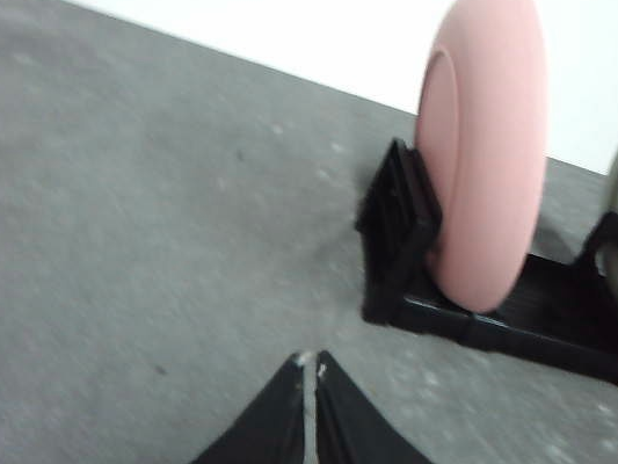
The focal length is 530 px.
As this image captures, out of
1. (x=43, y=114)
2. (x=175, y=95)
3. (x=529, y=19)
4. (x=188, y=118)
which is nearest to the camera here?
(x=529, y=19)

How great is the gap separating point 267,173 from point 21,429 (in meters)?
0.28

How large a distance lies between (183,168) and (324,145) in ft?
0.58

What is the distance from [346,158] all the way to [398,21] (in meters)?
0.25

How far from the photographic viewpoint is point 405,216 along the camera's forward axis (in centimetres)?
30.7

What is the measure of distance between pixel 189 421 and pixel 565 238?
447 millimetres

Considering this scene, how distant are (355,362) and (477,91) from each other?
0.516 ft

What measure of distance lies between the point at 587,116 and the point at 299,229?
549 millimetres

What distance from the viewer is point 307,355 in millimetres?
287

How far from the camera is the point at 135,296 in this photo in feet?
0.93

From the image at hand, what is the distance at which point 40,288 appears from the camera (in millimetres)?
267

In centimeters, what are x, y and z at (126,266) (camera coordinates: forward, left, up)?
(30.0, 10.4, -2.0)

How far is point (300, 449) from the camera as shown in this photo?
0.11 m

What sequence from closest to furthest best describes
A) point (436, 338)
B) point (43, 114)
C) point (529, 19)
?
point (529, 19) < point (436, 338) < point (43, 114)

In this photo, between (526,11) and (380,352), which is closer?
(526,11)

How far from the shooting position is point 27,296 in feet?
0.85

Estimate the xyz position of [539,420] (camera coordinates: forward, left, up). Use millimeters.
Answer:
(305, -134, -110)

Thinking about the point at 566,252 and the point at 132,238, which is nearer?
the point at 132,238

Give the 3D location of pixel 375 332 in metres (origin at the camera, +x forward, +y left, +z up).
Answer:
(0.323, -0.041, -0.062)

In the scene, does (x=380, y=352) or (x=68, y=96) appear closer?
(x=380, y=352)

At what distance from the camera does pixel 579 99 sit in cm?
72.7

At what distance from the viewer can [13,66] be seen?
1.513 feet

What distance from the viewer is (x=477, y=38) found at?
10.44 inches
